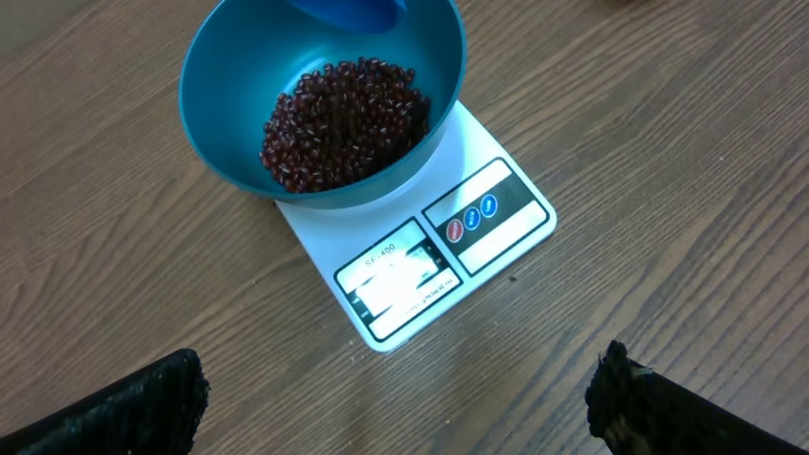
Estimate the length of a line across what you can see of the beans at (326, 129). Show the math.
True size ≈ 11.4 cm
Edge pixels: (262, 162), (412, 87)
Size in pixels = sqrt((412 - 262)^2 + (162 - 87)^2) = 168 px
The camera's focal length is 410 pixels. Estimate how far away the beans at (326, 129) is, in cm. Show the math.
Depth = focal length * true size / size in pixels = 410 * 11.4 / 168 = 27.8 cm
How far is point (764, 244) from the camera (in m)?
0.262
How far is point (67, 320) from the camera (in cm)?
31.3
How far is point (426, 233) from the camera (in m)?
0.276
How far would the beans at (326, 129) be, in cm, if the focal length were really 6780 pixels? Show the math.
Depth = focal length * true size / size in pixels = 6780 * 11.4 / 168 = 460.1 cm
